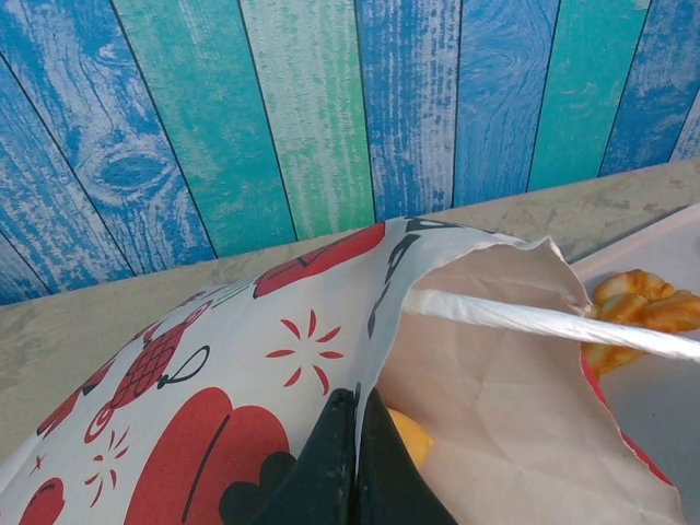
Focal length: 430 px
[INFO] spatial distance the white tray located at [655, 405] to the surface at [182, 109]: 0.45 m
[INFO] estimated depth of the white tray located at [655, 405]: 0.30 m
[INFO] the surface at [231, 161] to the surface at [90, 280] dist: 0.22 m
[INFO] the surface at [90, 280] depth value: 0.48 m
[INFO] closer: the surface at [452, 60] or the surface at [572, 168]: the surface at [452, 60]
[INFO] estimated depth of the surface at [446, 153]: 0.47 m
